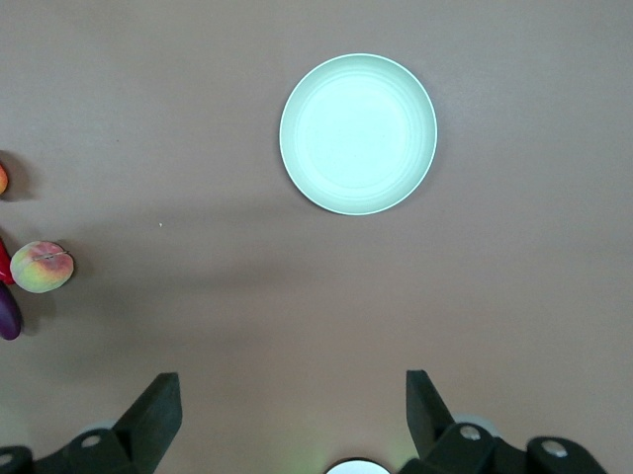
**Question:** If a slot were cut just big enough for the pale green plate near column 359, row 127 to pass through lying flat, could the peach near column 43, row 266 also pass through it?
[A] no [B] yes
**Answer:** [B] yes

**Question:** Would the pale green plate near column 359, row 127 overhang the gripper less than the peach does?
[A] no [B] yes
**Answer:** [A] no

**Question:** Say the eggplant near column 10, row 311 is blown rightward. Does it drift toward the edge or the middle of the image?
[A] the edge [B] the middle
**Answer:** [B] the middle

